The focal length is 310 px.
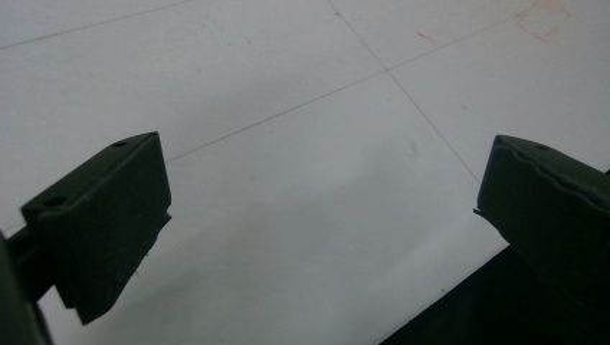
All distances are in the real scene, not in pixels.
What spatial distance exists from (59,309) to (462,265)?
152 millimetres

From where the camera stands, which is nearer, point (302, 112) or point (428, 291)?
point (428, 291)

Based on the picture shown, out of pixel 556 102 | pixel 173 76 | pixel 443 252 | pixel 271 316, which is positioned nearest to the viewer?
pixel 271 316

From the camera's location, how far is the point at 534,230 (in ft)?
0.226

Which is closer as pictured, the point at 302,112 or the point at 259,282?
the point at 259,282

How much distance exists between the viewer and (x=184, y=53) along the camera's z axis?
16.3 centimetres

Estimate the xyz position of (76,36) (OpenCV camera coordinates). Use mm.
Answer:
(-116, -69, 157)

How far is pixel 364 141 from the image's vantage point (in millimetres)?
154

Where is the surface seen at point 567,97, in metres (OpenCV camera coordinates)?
(0.160, -0.046, 0.187)

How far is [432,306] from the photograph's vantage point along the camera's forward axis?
0.407ft

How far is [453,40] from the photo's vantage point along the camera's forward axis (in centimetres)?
19.5

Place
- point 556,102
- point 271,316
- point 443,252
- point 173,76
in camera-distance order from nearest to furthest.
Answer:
point 271,316 < point 443,252 < point 173,76 < point 556,102

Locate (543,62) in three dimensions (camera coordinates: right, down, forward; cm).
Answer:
(15.3, -7.0, 19.7)

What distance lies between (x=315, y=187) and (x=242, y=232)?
0.037m

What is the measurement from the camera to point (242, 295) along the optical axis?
0.380 feet

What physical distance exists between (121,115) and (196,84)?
0.123ft

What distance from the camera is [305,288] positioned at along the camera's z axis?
0.120 m

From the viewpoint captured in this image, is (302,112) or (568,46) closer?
(302,112)

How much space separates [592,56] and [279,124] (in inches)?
8.52

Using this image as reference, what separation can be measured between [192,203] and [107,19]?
4.63 inches

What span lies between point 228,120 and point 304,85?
45 mm

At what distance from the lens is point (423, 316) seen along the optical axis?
0.122m

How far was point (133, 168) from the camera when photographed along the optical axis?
0.233ft
